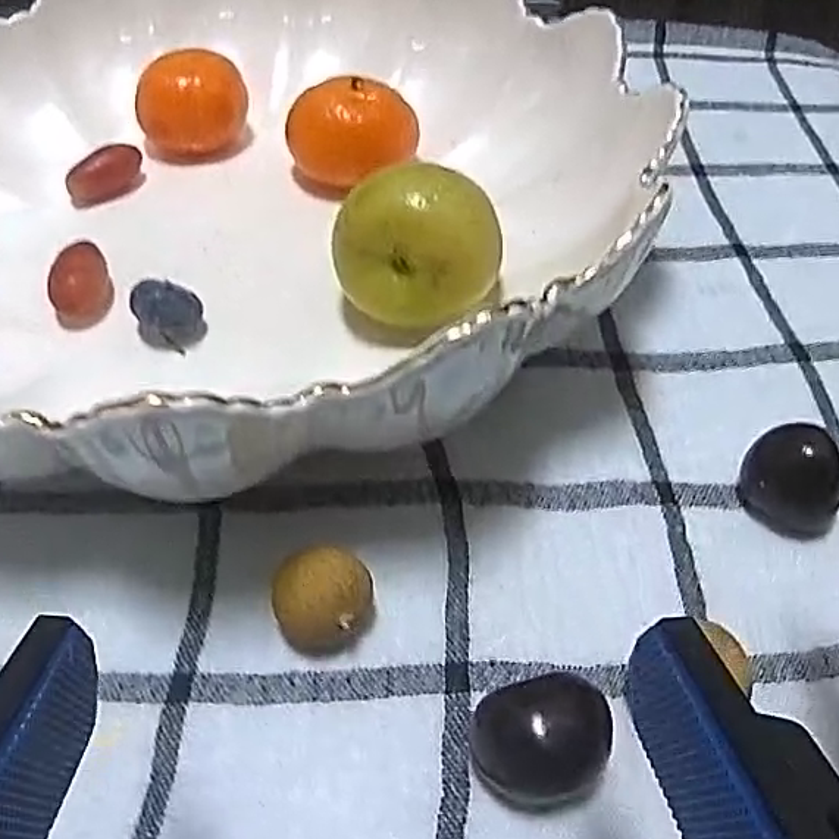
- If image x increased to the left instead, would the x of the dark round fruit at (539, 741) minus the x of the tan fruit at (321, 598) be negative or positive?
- Negative.
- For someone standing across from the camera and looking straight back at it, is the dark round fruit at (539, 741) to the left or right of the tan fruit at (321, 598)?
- Left.
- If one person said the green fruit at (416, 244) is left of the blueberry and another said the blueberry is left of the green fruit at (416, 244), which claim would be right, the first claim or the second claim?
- The second claim.
